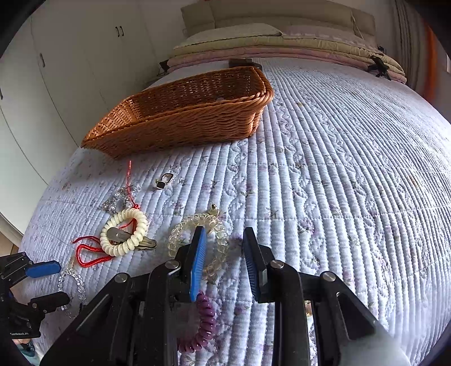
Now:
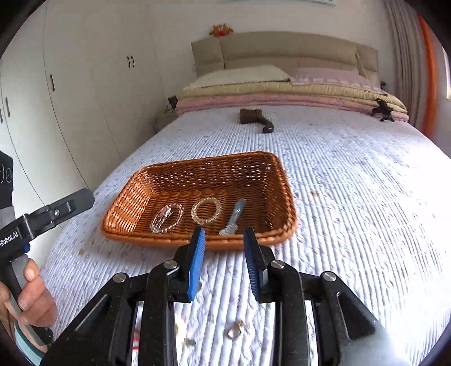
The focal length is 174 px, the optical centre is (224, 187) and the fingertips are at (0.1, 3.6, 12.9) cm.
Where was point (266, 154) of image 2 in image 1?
[247, 67]
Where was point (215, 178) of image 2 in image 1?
[197, 93]
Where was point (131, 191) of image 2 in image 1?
[115, 114]
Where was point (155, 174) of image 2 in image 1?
[140, 101]
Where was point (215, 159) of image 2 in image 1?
[196, 77]
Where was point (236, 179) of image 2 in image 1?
[217, 92]
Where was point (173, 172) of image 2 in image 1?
[156, 95]
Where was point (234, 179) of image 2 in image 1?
[216, 92]
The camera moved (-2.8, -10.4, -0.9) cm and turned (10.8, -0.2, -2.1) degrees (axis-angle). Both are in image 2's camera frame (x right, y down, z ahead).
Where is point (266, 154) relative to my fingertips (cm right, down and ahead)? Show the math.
In image 1: (247, 67)
Lens distortion: too large to triangulate
Depth by eye ≈ 29.8 cm
Right of the camera ≈ 7.3 cm
Down from the camera ≈ -5.9 cm
Offset = (right, down, depth) - fingertips = (7.3, -5.9, 29.8) - (0.1, 3.6, 12.9) = (7.2, -9.5, 16.9) cm
Is that point where the fingertips would close? no
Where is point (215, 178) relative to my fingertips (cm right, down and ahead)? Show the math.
In image 1: (197, 93)
Lens distortion: too large to triangulate
Depth by eye ≈ 32.9 cm
Right of the camera = (x - centre x) · depth / focal length = (215 - 224) · 32.9 / 174 = -1.7 cm
Down from the camera = (y - centre y) · depth / focal length = (178 - 187) · 32.9 / 174 = -1.7 cm
Offset = (right, down, depth) - fingertips = (-1.7, -1.7, 32.9) - (0.1, 3.6, 12.9) = (-1.8, -5.3, 20.0) cm
Is that point where the fingertips would close? no
